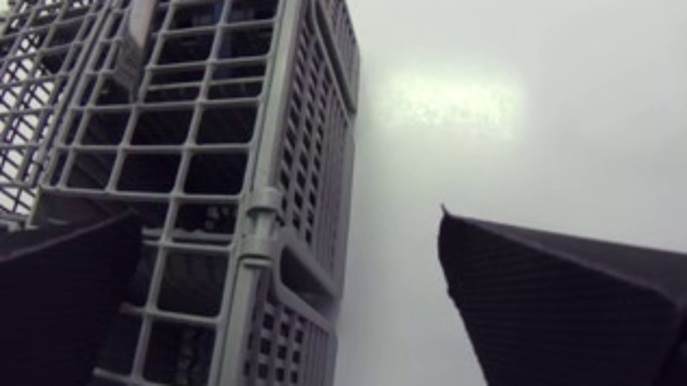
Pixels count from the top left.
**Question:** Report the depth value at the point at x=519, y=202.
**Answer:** 0.225 m.

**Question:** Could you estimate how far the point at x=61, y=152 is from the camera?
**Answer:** 0.132 m.

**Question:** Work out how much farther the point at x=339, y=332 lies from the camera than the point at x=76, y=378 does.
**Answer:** 0.143 m.

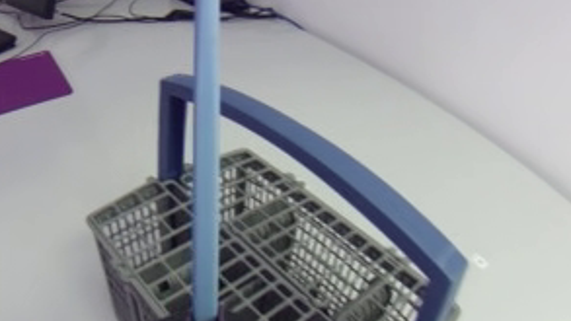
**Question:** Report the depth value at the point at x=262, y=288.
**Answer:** 0.257 m.

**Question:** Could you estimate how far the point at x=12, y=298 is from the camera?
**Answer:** 0.343 m.

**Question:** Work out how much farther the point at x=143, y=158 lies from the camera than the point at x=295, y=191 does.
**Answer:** 0.213 m.

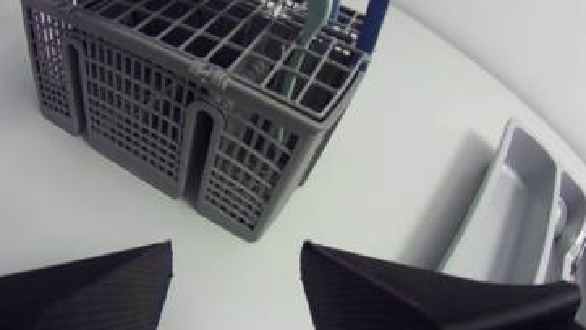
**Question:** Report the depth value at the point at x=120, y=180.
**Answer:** 0.245 m.

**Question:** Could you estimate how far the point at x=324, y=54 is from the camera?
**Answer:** 0.196 m.

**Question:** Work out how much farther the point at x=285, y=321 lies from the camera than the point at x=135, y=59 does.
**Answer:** 0.048 m.

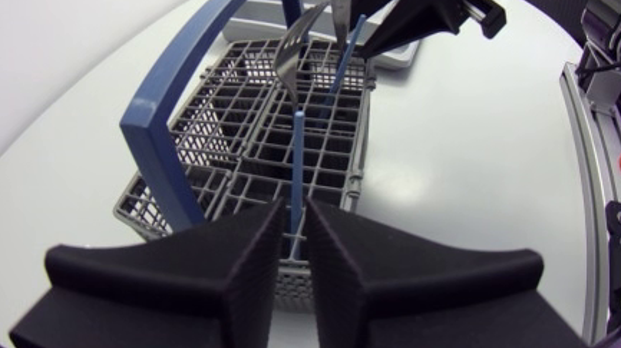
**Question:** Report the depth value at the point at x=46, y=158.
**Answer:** 0.399 m.

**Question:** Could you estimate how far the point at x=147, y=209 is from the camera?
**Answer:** 0.190 m.

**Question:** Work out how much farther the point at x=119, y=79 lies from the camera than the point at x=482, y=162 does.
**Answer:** 0.182 m.

